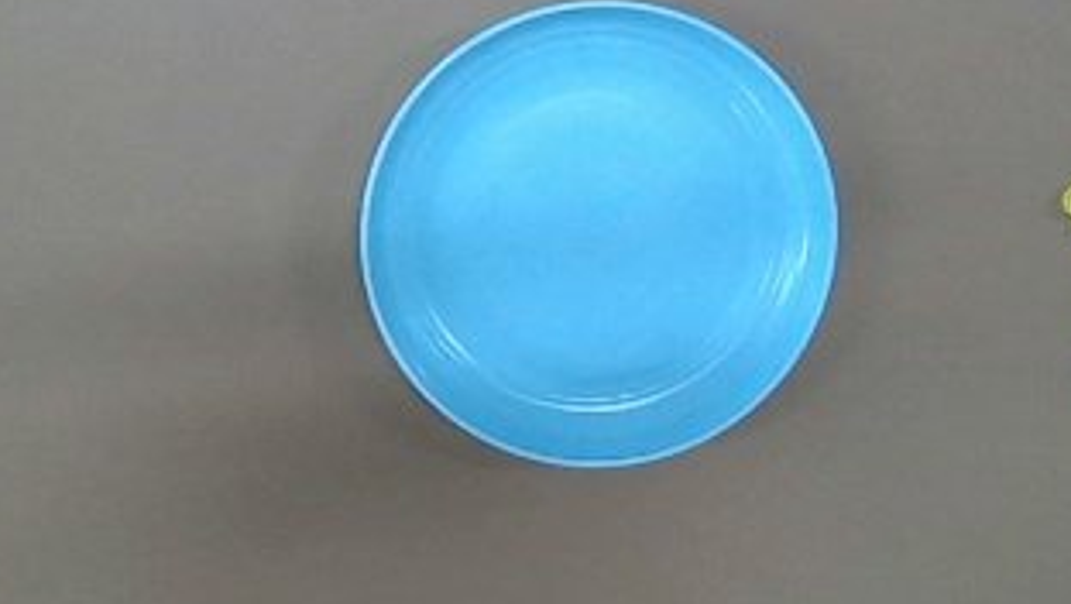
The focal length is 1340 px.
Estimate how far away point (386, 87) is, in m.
0.56
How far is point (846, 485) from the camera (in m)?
0.59
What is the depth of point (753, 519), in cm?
59.5
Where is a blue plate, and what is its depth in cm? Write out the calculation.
Location: (602, 190)
Edge pixels: (431, 400), (766, 65)
Span in pixels = √((766 - 431)² + (400 - 65)²) = 474 px
Physical span ≈ 19.6 cm
Distance = focal length × physical span / span in pixels = 1340 × 19.6 / 474 = 55.4 cm
